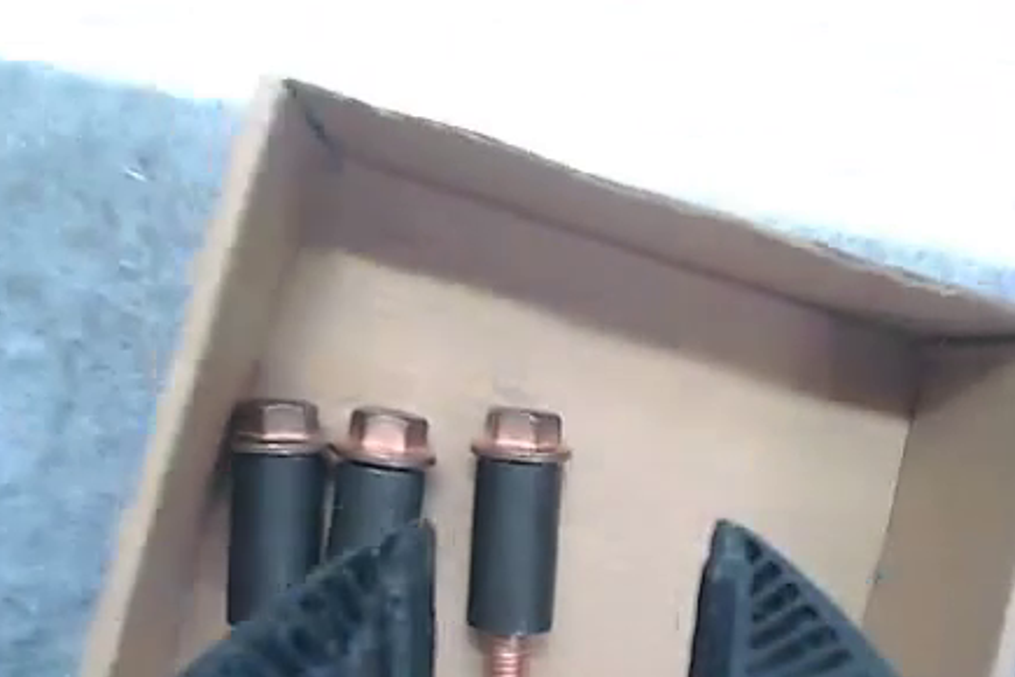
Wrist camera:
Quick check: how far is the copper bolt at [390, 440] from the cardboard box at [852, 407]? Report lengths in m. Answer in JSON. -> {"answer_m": 0.102}
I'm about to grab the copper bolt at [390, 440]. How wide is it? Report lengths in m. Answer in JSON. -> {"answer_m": 0.011}
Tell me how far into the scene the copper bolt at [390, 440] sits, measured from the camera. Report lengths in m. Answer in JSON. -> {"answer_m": 0.202}
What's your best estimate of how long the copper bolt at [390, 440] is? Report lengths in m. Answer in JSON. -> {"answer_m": 0.015}
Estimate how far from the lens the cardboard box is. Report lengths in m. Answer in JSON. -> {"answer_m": 0.231}
